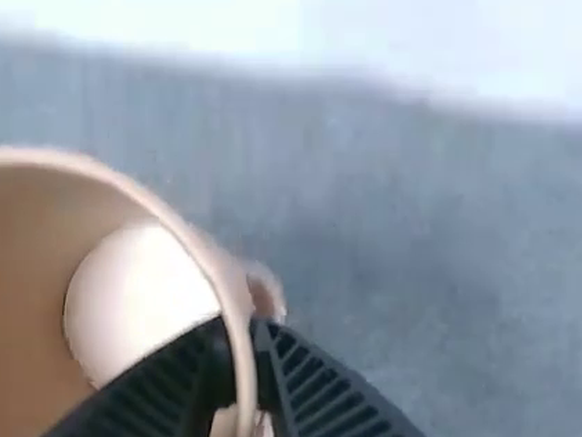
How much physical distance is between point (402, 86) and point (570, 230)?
0.138 metres

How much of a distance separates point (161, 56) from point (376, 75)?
142 millimetres

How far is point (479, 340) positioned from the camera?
0.359 m

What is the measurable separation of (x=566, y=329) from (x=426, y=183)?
0.116 meters

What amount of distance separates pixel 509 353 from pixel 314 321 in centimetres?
11.1

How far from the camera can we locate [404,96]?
0.417m

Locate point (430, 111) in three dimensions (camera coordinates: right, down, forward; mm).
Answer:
(91, -70, 414)

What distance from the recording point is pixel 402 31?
0.385 m

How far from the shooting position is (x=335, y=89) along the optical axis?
1.355ft

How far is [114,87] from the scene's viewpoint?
39.6cm

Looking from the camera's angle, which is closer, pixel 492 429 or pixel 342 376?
pixel 342 376

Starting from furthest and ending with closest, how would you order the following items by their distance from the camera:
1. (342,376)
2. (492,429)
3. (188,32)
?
(188,32) > (492,429) > (342,376)

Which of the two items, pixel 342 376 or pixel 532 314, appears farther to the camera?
pixel 532 314

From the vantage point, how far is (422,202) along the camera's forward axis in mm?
388

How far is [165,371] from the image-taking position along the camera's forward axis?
110mm

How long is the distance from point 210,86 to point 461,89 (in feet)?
0.542

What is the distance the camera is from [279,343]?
12.2 cm

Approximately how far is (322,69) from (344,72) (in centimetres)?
1.5

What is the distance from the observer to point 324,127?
0.401 m

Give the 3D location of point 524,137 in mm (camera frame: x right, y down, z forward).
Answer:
(152, -53, 415)

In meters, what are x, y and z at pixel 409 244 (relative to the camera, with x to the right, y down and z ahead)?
(0.071, 0.015, 0.377)

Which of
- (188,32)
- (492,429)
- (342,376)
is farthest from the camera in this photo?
(188,32)
